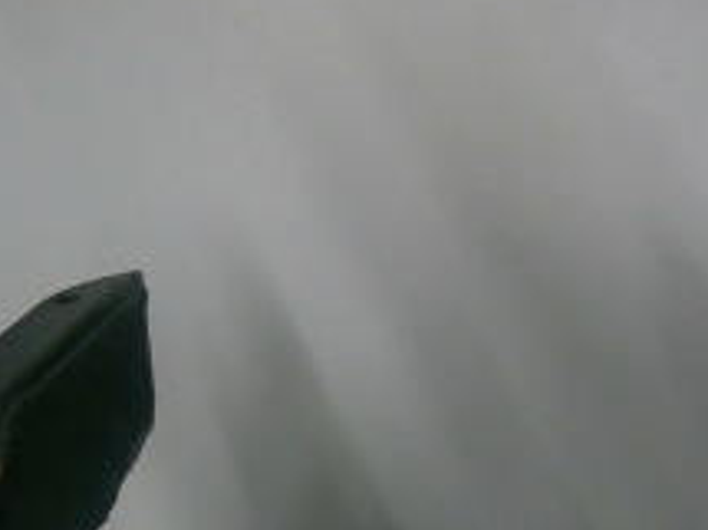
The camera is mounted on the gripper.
- Find the distance between the spot at pixel (321, 60) and the camera. I need it in cm. Reply in plain English.
- It's roughly 17 cm from the lens.
- Depth of the spot at pixel (347, 212) from the viewer? I need it in cm. Reply in plain English.
- It's 16 cm away.
- Range to the spot at pixel (498, 60)? I need it in cm. Reply in plain English.
- Around 17 cm.
